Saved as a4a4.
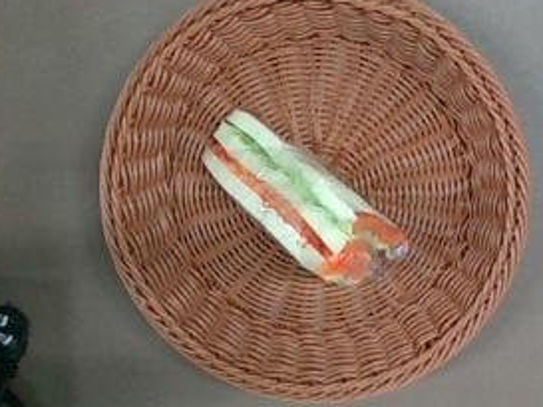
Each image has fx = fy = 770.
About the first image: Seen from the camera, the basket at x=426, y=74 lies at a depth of 53.8 cm.
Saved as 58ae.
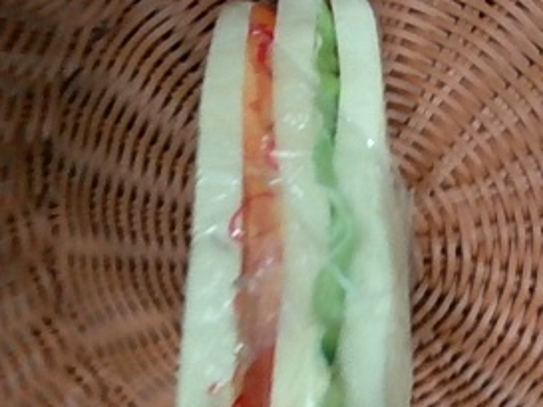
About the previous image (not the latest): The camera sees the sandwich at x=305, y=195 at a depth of 48.0 cm.
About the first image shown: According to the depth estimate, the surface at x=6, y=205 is 62.1 cm from the camera.
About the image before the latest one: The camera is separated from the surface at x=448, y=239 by 55.9 cm.
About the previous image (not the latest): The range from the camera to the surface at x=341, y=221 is 46.0 cm.
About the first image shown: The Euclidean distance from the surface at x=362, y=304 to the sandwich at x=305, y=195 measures 13.6 cm.
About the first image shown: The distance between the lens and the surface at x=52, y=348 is 63.3 cm.
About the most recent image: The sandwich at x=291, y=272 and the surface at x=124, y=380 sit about 13.7 cm from each other.
